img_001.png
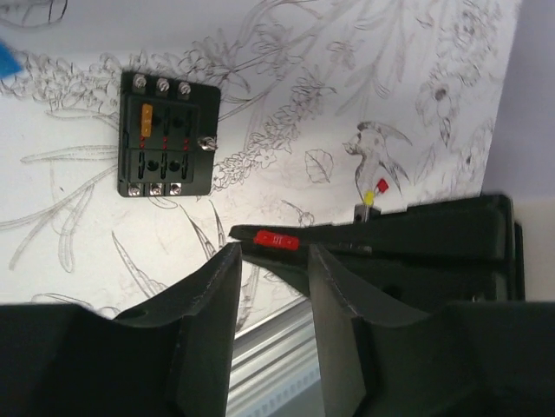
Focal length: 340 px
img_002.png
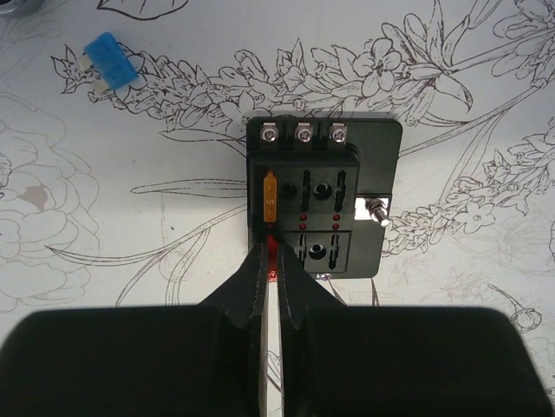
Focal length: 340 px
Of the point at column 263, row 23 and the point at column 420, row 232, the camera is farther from the point at column 420, row 232.
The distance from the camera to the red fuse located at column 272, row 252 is 129 millimetres.
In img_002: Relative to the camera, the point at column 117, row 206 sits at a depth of 165 millimetres.
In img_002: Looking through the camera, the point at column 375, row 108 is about 153 millimetres away.
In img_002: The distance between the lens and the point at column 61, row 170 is 156 millimetres.
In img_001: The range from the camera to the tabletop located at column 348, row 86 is 335 millimetres.
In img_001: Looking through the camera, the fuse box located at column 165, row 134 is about 228 millimetres away.
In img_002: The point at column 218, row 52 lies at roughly 140 millimetres from the camera.
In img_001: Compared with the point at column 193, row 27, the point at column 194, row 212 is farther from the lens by 49 millimetres.
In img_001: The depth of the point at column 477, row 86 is 474 millimetres.
